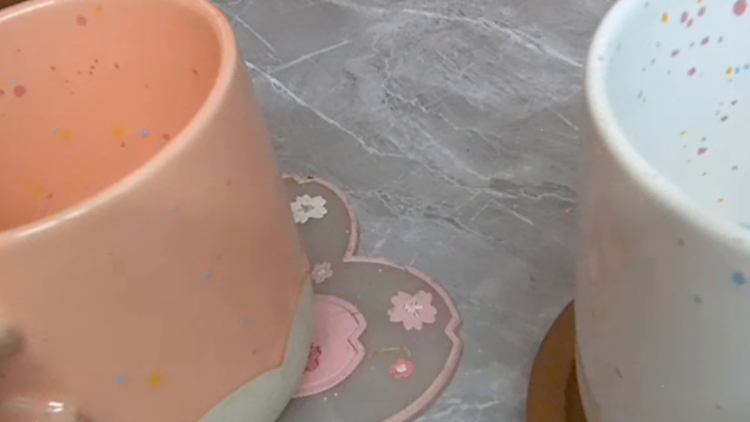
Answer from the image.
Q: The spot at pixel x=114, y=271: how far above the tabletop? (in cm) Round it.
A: 8
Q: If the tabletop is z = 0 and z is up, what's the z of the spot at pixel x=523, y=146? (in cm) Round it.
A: 0
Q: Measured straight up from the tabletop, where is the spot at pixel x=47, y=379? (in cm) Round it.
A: 6
